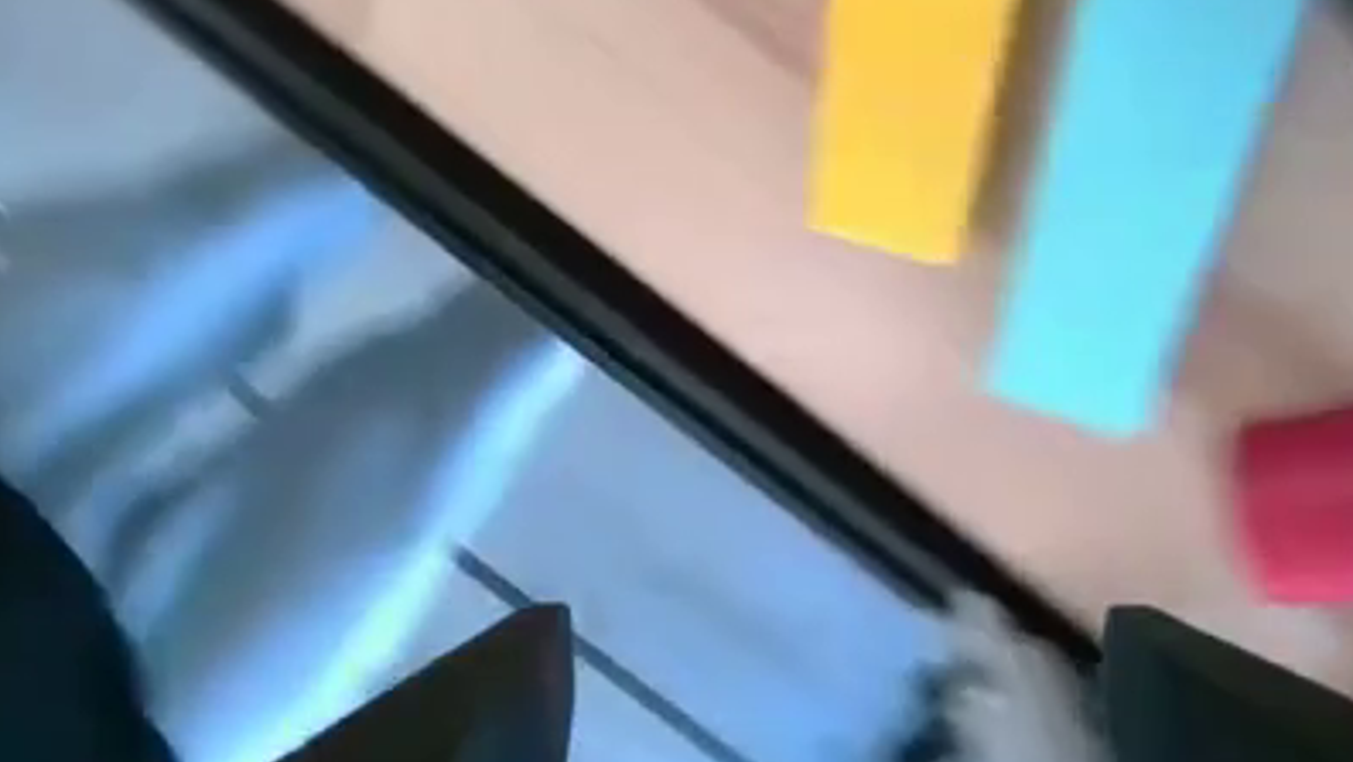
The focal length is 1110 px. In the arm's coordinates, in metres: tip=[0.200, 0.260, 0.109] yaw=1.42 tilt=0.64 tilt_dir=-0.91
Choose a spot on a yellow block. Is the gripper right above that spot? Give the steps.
Yellow block: pixel (927, 66)
Going straight down, the gripper lands at: (1114, 144)
Offset right in the image ≈ -0.032 m
Offset up in the image ≈ 0.006 m
Image right, in the arm's axes = (cos(yaw), sin(yaw)) = (cos(1.42), sin(1.42)) = (0.150, 0.989)
Image up, in the arm's axes = (-sin(yaw), cos(yaw)) = (-0.989, 0.150)
Move = offset right × image right + offset up × image up = -0.032 × (0.150, 0.989) + 0.006 × (-0.989, 0.150) = (-0.011, -0.031) m
Goal = tip + move = (0.200, 0.260) + (-0.011, -0.031) = (0.189, 0.229) m
Length of the move = √((-0.011)² + (-0.031)²) = 0.033 m
Lined up (within 0.02 m)? 0.033 ≥ 0.02, so no
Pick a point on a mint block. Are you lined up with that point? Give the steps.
Mint block: pixel (1139, 169)
Going straight down, the gripper lands at: (1114, 144)
Offset right in the image ≈ 0.004 m
Offset up in the image ≈ -0.002 m
Image right, in the arm's axes = (cos(yaw), sin(yaw)) = (cos(1.42), sin(1.42)) = (0.150, 0.989)
Image up, in the arm's axes = (-sin(yaw), cos(yaw)) = (-0.989, 0.150)
Move = offset right × image right + offset up × image up = 0.004 × (0.150, 0.989) + (-0.002) × (-0.989, 0.150) = (0.003, 0.004) m
Goal = tip + move = (0.200, 0.260) + (0.003, 0.004) = (0.203, 0.264) m
Length of the move = √(0.003² + 0.004²) = 0.005 m
Lined up (within 0.02 m)? 0.005 < 0.02, so yes
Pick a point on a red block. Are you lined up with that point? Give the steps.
Red block: pixel (1334, 500)
Going straight down, the gripper lands at: (1114, 144)
Offset right in the image ≈ 0.053 m
Offset up in the image ≈ -0.053 m
Image right, in the arm's axes = (cos(yaw), sin(yaw)) = (cos(1.42), sin(1.42)) = (0.150, 0.989)
Image up, in the arm's axes = (-sin(yaw), cos(yaw)) = (-0.989, 0.150)
Move = offset right × image right + offset up × image up = 0.053 × (0.150, 0.989) + (-0.053) × (-0.989, 0.150) = (0.060, 0.044) m
Goal = tip + move = (0.200, 0.260) + (0.060, 0.044) = (0.260, 0.304) m
Length of the move = √(0.060² + 0.044²) = 0.074 m
Lined up (within 0.02 m)? 0.074 ≥ 0.02, so no
